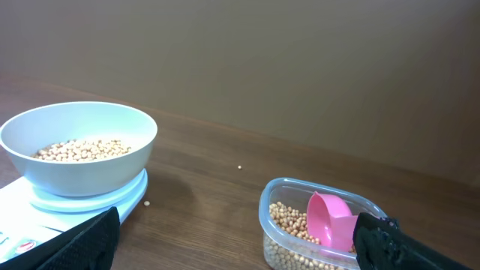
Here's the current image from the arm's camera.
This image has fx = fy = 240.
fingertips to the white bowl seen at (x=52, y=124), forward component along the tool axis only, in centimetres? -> Approximately 23.8 cm
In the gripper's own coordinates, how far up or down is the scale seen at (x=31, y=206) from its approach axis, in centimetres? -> Down by 11.9 cm
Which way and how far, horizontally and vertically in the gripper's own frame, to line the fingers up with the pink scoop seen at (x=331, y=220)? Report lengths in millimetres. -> Right by 101 mm and down by 122 mm
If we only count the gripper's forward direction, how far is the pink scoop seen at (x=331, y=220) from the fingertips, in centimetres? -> Approximately 13.0 cm
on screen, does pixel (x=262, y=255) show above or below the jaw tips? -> Below
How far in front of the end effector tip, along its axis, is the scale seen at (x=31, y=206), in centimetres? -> Approximately 14.3 cm
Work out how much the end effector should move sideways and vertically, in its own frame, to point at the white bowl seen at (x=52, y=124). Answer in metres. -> Left by 0.259 m and down by 0.055 m
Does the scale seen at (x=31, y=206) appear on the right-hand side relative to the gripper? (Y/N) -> N
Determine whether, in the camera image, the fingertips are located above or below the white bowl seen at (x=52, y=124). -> Below
